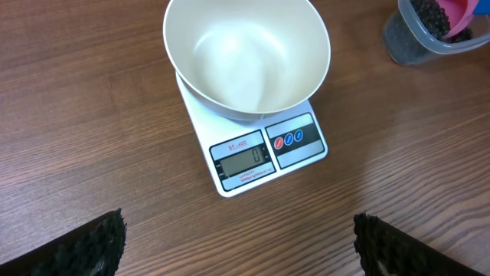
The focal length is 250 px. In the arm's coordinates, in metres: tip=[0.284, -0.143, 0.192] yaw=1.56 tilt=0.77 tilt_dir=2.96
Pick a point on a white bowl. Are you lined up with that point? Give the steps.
White bowl: at (246, 55)
Where the gripper would land if lowered straight down: (215, 219)
Offset right in the image ≈ 0.029 m
Offset up in the image ≈ 0.193 m
Image right, in the arm's axes = (cos(yaw), sin(yaw)) = (cos(1.56), sin(1.56)) = (0.011, 1.000)
Image up, in the arm's axes = (-sin(yaw), cos(yaw)) = (-1.000, 0.011)
Move = offset right * image right + offset up * image up = 0.029 * (0.011, 1.000) + 0.193 * (-1.000, 0.011) = (-0.193, 0.031) m
Target = tip + move = (0.284, -0.143) + (-0.193, 0.031) = (0.091, -0.112) m
Distance to move = sqrt((-0.193)^2 + 0.031^2) = 0.195 m
Lined up (within 0.02 m)? 0.195 >= 0.02, so no
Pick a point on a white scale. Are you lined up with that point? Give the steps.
White scale: at (260, 149)
Where the gripper would land if lowered straight down: (215, 219)
Offset right in the image ≈ 0.050 m
Offset up in the image ≈ 0.080 m
Image right, in the arm's axes = (cos(yaw), sin(yaw)) = (cos(1.56), sin(1.56)) = (0.011, 1.000)
Image up, in the arm's axes = (-sin(yaw), cos(yaw)) = (-1.000, 0.011)
Move = offset right * image right + offset up * image up = 0.050 * (0.011, 1.000) + 0.080 * (-1.000, 0.011) = (-0.079, 0.051) m
Target = tip + move = (0.284, -0.143) + (-0.079, 0.051) = (0.205, -0.092) m
Distance to move = sqrt((-0.079)^2 + 0.051^2) = 0.094 m
Lined up (within 0.02 m)? 0.094 >= 0.02, so no
